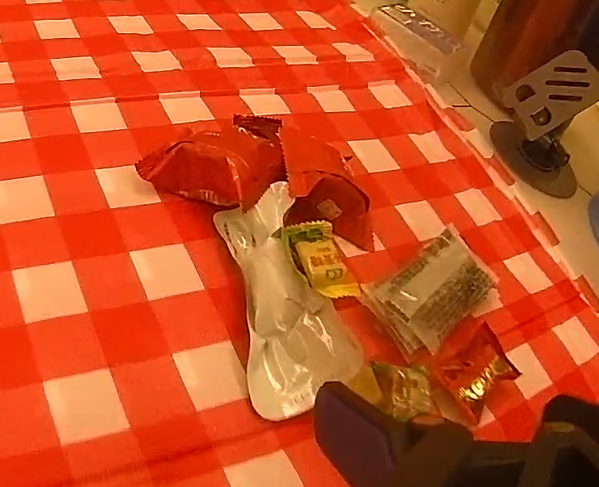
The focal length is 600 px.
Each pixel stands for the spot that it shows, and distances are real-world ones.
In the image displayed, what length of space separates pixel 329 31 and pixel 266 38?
0.066 meters

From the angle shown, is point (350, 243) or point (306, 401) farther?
point (350, 243)

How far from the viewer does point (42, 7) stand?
388mm

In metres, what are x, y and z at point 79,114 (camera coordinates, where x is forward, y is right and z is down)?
(0.318, -0.123, -0.074)

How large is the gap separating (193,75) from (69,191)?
0.137 meters

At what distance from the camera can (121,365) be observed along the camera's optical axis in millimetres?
231

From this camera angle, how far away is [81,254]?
0.259m

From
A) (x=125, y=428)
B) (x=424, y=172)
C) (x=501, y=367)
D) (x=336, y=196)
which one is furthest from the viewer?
(x=424, y=172)

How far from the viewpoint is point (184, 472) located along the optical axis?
211mm

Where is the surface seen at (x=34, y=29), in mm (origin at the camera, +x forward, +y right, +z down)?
(365, -177, -150)

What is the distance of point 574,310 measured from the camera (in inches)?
14.14

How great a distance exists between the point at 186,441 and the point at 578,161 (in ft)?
1.463

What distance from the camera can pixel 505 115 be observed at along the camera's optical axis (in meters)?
0.512

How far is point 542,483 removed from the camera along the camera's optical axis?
79 millimetres

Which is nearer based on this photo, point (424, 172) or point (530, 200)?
point (424, 172)

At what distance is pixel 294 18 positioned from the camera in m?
0.484

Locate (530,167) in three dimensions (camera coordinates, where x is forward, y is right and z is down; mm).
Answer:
(463, 191, -60)

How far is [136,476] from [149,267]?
10.1 cm

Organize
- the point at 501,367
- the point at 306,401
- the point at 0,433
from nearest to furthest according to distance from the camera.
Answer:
the point at 0,433 < the point at 306,401 < the point at 501,367

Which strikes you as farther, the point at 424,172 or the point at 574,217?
the point at 574,217

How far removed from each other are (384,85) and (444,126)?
0.183 feet

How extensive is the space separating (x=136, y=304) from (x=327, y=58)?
0.890ft

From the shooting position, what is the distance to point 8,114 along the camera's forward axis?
29.9cm
